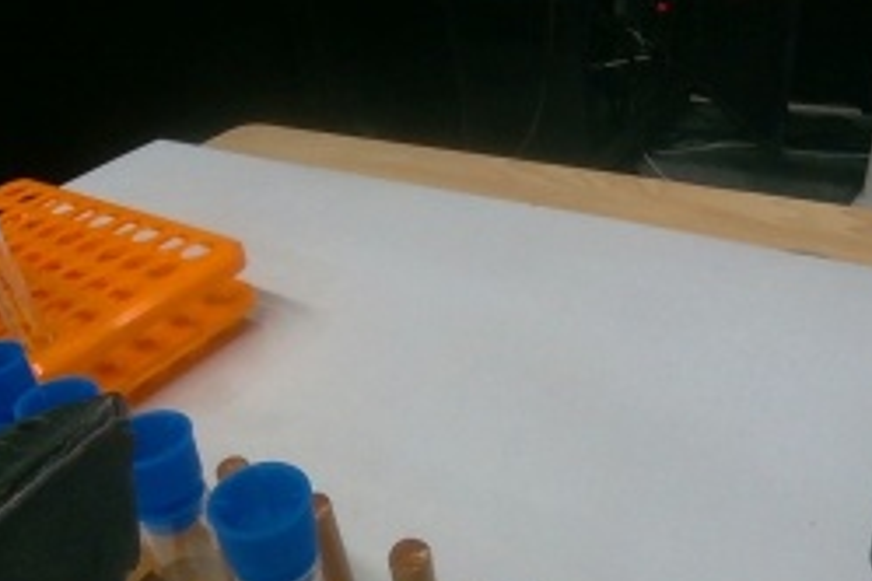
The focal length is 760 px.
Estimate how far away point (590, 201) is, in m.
0.503
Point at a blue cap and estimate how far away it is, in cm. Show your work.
Location: (260, 509)
Endpoints: (225, 553), (309, 511)
Apparent size = sqrt((309 - 225)^2 + (553 - 511)^2) = 94 px
Actual size: about 1.4 cm
Depth = focal length * actual size / apparent size = 760 * 1.4 / 94 = 11.3 cm
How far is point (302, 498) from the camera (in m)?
0.119
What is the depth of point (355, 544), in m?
0.275
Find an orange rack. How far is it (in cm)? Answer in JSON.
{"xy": [141, 295], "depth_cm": 35.0}
